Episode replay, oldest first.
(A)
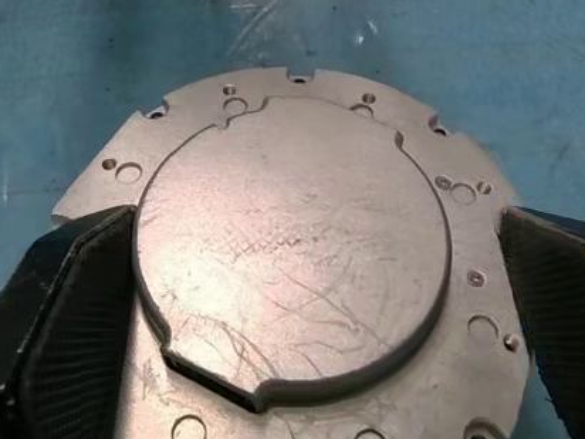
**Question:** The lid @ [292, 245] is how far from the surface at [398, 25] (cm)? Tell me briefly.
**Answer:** 12.6 centimetres

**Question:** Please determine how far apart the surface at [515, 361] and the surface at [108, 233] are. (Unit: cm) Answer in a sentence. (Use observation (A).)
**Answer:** It comes to 6.5 centimetres.

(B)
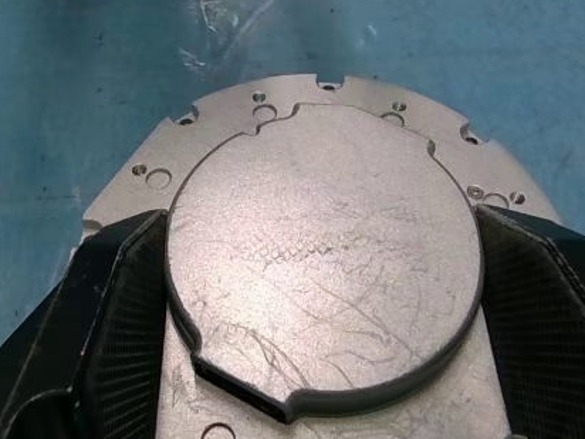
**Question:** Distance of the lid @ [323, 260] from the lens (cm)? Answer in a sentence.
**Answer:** It's 9.2 centimetres away.

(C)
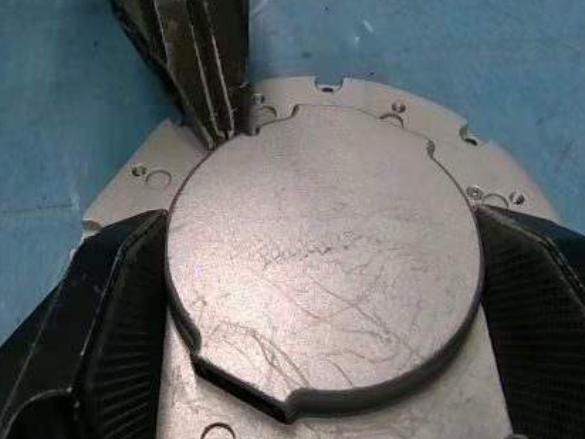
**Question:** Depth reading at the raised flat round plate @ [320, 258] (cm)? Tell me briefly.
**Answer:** About 9.1 centimetres.

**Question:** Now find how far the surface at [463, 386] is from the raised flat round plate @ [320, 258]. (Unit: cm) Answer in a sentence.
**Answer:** It comes to 2.8 centimetres.

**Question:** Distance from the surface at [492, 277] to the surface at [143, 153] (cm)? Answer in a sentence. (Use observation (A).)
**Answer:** My estimate is 6.7 centimetres.

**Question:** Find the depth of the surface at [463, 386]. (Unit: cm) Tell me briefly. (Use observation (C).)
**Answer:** About 8.7 centimetres.

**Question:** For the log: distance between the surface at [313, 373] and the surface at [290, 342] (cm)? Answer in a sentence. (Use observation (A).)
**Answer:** The distance is about 0.5 centimetres.

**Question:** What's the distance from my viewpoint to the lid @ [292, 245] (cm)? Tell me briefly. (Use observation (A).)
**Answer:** Roughly 9.2 centimetres from the viewpoint.

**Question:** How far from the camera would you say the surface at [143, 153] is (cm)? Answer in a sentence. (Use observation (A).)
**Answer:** It's 10.7 centimetres away.

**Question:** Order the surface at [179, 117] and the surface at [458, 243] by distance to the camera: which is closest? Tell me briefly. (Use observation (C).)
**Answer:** Should be the surface at [458, 243].

